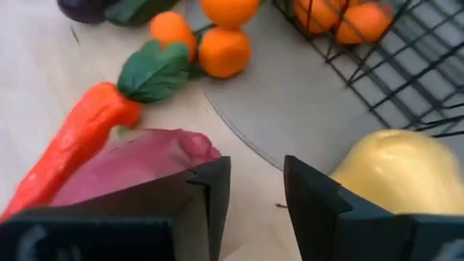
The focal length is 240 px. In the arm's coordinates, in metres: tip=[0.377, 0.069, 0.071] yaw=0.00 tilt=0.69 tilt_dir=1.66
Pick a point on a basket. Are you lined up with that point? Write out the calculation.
Basket: pixel (404, 78)
Where the gripper would land if it went straight down: (253, 187)
Error right in the image ~ 0.137 m
Error up in the image ~ 0.095 m
Image right, in the arm's axes = (cos(yaw), sin(yaw)) = (cos(0.00), sin(0.00)) = (1.000, 0.000)
Image up, in the arm's axes = (-sin(yaw), cos(yaw)) = (0.000, 1.000)
Move = error right * image right + error up * image up = 0.137 * (1.000, 0.000) + 0.095 * (0.000, 1.000) = (0.137, 0.095) m
Target = tip + move = (0.377, 0.069) + (0.137, 0.095) = (0.514, 0.164) m
Distance to move = sqrt(0.137**2 + 0.095**2) = 0.167 m
Lined up (within 0.02 m)? 0.167 >= 0.02, so no
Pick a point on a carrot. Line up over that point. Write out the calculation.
Carrot: pixel (104, 109)
Where the gripper would land if it went straight down: (253, 187)
Error right in the image ~ -0.105 m
Error up in the image ~ 0.049 m
Image right, in the arm's axes = (cos(yaw), sin(yaw)) = (cos(0.00), sin(0.00)) = (1.000, 0.000)
Image up, in the arm's axes = (-sin(yaw), cos(yaw)) = (0.000, 1.000)
Move = error right * image right + error up * image up = -0.105 * (1.000, 0.000) + 0.049 * (0.000, 1.000) = (-0.105, 0.049) m
Target = tip + move = (0.377, 0.069) + (-0.105, 0.049) = (0.272, 0.118) m
Distance to move = sqrt((-0.105)**2 + 0.049**2) = 0.116 m
Lined up before moving (within 0.02 m)? 0.116 >= 0.02, so no
